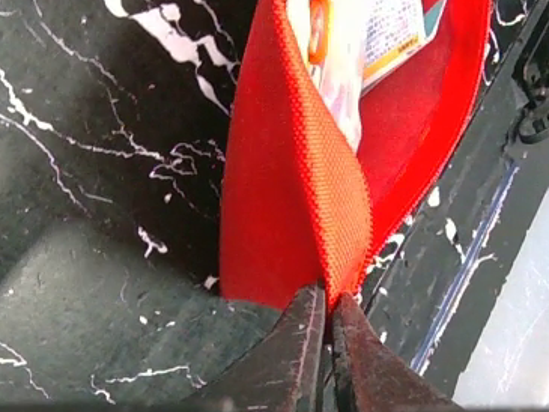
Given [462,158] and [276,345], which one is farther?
[462,158]

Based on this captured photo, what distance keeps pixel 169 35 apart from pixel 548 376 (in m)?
0.454

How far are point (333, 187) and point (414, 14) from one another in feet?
0.300

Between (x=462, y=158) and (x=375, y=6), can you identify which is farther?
(x=462, y=158)

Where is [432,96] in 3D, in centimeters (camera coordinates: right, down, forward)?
(5.5, -3.8, 20.3)

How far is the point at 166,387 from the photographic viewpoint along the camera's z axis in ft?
0.829

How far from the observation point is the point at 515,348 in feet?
1.507

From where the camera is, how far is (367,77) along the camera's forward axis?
0.202 m

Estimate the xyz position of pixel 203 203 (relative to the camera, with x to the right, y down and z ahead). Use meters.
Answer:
(-0.030, -0.001, 0.258)

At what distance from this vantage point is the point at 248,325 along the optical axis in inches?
10.99

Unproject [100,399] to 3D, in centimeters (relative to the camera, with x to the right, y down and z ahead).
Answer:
(-6.8, 7.6, 23.4)

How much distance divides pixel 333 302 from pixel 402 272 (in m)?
0.231

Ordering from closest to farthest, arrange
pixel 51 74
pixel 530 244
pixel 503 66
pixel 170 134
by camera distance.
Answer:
pixel 51 74 < pixel 170 134 < pixel 503 66 < pixel 530 244

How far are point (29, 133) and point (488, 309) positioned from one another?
1.111 ft

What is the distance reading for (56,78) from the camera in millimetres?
216

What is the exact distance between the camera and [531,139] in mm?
431

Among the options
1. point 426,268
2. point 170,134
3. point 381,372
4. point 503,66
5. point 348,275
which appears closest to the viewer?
point 381,372

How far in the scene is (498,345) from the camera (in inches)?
17.35

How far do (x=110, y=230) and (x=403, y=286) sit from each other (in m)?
0.193

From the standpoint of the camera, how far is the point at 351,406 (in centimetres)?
7.6

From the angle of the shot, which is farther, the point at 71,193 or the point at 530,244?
the point at 530,244

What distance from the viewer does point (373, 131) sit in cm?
20.4

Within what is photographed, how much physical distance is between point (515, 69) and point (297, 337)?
1.252 feet
